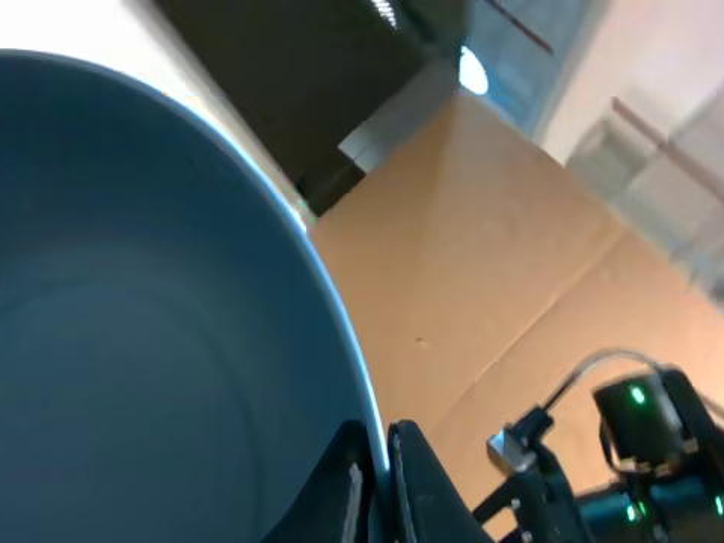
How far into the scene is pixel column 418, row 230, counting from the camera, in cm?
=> Roughly 88.8 centimetres.
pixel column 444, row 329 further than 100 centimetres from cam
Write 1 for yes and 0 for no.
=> 0
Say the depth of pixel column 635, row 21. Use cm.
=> Roughly 195.4 centimetres.
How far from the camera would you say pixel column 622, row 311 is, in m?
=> Roughly 0.801 metres.
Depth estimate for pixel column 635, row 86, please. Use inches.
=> Roughly 94.8 inches.
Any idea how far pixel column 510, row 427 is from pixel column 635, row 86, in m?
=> Roughly 2.598 metres.
